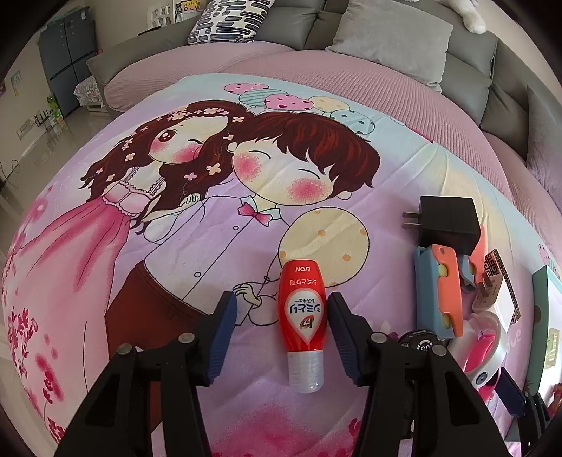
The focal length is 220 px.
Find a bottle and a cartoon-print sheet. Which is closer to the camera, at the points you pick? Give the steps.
Bottle: pixel (301, 297), depth: about 11.2 cm
Cartoon-print sheet: pixel (225, 178), depth: about 17.1 cm
Comparison: 11.2 < 17.1
Answer: bottle
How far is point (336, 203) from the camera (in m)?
0.162
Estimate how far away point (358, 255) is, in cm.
14.5
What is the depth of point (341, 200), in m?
0.164
